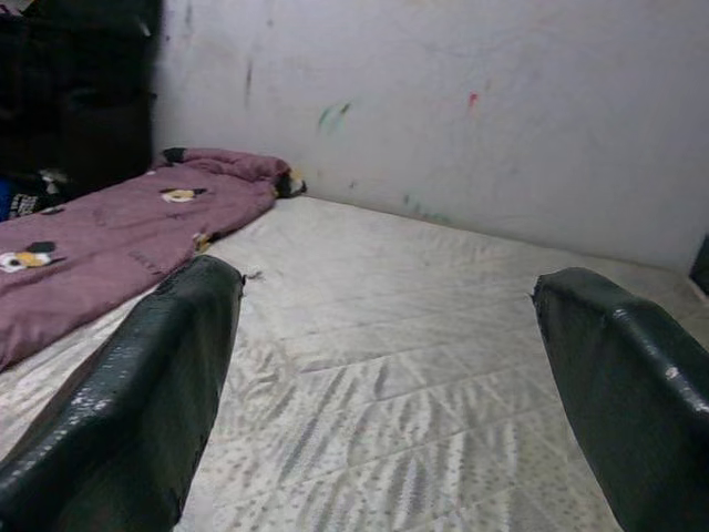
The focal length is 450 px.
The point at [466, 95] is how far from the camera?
Its depth is about 123.9 centimeters.
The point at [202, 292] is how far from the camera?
Its depth is about 7.9 centimeters.
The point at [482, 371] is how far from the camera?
Its depth is about 75.2 centimeters.
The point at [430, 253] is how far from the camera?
Its depth is about 116.4 centimeters.
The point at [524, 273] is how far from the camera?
Its depth is about 111.9 centimeters.
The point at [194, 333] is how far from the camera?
Its depth is about 7.3 centimeters.
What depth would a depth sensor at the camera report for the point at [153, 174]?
Roughly 140.2 centimeters from the viewpoint.
